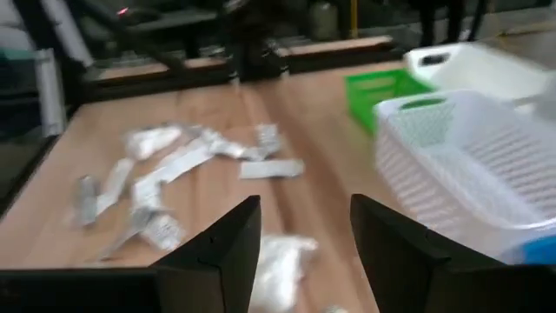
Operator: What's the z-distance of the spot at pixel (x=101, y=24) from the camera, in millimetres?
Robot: 493 mm.
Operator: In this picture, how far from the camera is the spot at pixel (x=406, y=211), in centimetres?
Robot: I'd say 31.3 cm.
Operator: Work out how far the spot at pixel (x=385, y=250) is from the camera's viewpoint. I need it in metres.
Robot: I'd estimate 0.077 m.
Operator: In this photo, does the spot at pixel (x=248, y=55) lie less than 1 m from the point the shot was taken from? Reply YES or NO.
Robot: YES
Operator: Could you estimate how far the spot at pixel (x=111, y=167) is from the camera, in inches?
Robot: The camera is 15.7 in from the spot at pixel (x=111, y=167).
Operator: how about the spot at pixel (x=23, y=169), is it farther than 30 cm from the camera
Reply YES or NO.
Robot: YES
